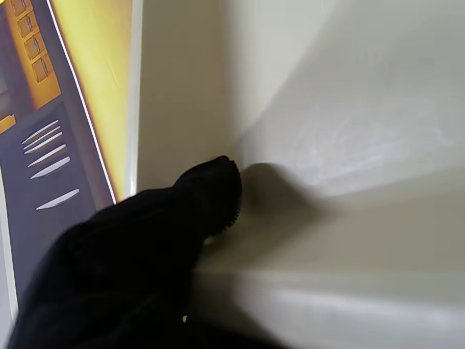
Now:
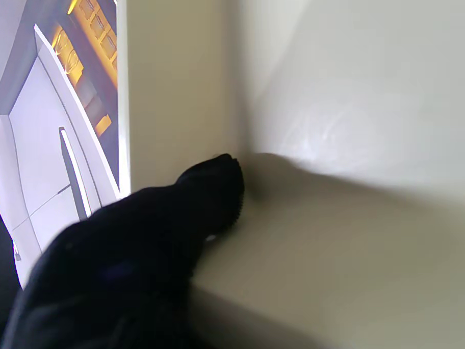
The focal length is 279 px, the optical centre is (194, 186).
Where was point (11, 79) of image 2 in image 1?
out of view
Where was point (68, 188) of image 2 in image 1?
out of view
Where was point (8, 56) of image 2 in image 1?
out of view
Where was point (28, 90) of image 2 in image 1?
out of view
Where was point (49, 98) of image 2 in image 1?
out of view
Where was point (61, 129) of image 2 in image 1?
out of view
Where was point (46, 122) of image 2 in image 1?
out of view
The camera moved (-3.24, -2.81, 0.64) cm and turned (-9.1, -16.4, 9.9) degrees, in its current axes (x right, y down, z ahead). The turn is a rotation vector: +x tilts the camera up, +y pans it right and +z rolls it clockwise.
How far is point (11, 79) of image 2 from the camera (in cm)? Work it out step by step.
In image 1: out of view, so can't triangulate
Estimated depth ≈ 71.3 cm
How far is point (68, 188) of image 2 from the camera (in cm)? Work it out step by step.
In image 1: out of view, so can't triangulate
Estimated depth ≈ 78.7 cm
